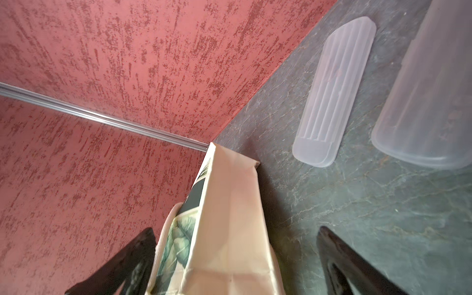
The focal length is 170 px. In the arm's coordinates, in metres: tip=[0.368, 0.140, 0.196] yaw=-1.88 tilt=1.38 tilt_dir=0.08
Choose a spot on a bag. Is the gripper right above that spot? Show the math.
Bag: pixel (215, 256)
Going straight down, the gripper lands at: (234, 238)
Gap right in the image ≈ -0.160 m
Gap up in the image ≈ 0.010 m (measured parallel to the ground, though from here the point appears below the landing spot)
Image right, in the arm's axes = (cos(yaw), sin(yaw)) = (cos(-1.88), sin(-1.88)) = (-0.304, -0.953)
Image up, in the arm's axes = (-sin(yaw), cos(yaw)) = (0.953, -0.304)
Move = gap right · image right + gap up · image up = -0.160 · (-0.304, -0.953) + 0.010 · (0.953, -0.304) = (0.058, 0.149) m
Target = tip + move = (0.368, 0.140) + (0.058, 0.149) = (0.426, 0.289) m
Distance to move = √(0.058² + 0.149²) = 0.160 m
Lined up (within 0.02 m)? 0.160 ≥ 0.02, so no
